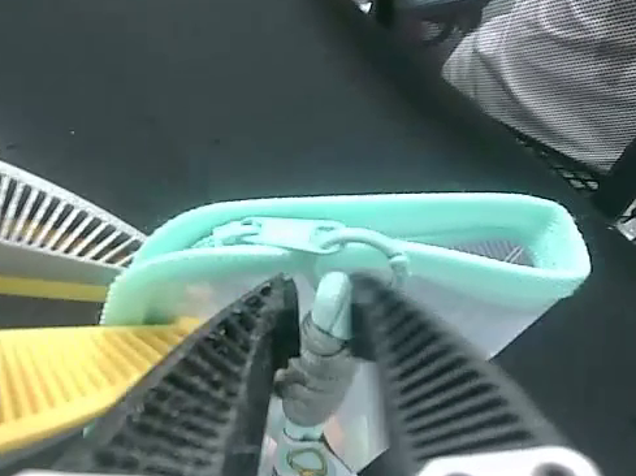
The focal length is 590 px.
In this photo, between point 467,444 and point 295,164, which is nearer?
point 467,444

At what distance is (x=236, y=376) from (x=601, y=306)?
1.342ft

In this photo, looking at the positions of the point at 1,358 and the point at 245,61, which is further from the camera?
the point at 245,61

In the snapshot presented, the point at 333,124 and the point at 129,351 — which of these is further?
the point at 333,124

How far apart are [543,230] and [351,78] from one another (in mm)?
402

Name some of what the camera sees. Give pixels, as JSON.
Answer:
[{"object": "grey zip cord", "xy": [315, 355]}]

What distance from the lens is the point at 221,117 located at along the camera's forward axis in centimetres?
47.7

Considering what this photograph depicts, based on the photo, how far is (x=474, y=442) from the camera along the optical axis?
8.6 centimetres

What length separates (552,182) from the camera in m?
0.520

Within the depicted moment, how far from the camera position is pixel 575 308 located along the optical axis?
43.2 cm

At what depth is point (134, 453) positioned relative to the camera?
84 mm

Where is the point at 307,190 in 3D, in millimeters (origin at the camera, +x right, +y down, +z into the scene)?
(-8, -36, 447)

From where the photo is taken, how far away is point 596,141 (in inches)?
24.55

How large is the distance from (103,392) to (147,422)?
49 mm

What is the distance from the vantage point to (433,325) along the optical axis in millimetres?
109

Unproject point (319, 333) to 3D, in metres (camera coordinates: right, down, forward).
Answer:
(0.000, 0.020, 0.126)

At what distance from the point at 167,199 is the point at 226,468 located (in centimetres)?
34.3

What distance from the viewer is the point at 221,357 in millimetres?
104
